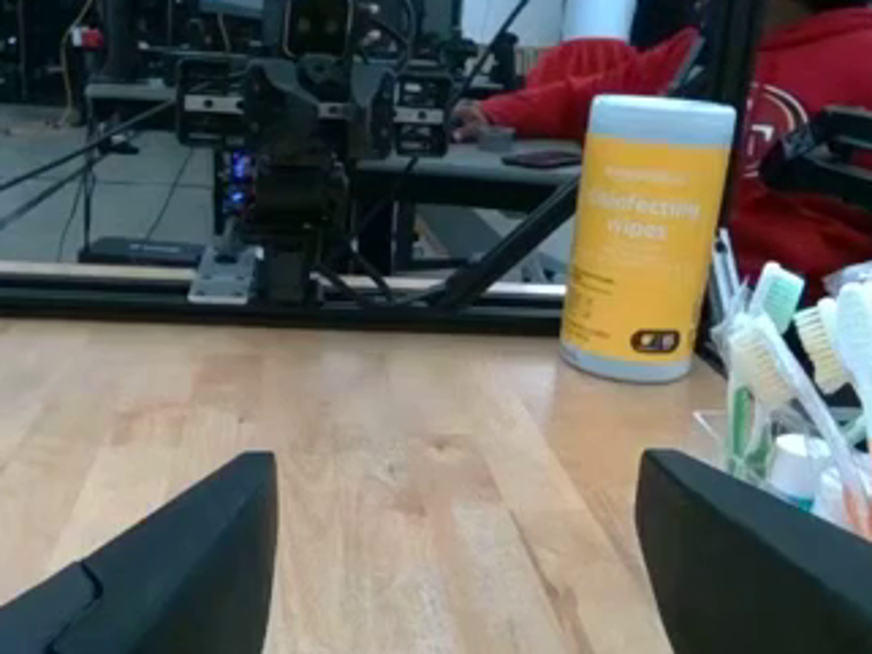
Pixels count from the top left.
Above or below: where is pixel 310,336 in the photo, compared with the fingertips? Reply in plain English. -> In the photo, pixel 310,336 is above the fingertips.
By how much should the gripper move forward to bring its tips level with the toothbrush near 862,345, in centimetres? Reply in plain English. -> Along where the gripper points, the separation between its tips and the toothbrush near 862,345 is 18.8 centimetres.
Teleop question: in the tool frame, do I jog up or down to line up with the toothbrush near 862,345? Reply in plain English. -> To aim directly at the toothbrush near 862,345, the end effector must shift, in its own frame, down.
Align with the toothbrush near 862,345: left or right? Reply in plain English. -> Relative to the end effector, the toothbrush near 862,345 falls on the right.
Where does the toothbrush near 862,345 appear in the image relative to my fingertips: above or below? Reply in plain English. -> The toothbrush near 862,345 appears above the fingertips in the image.
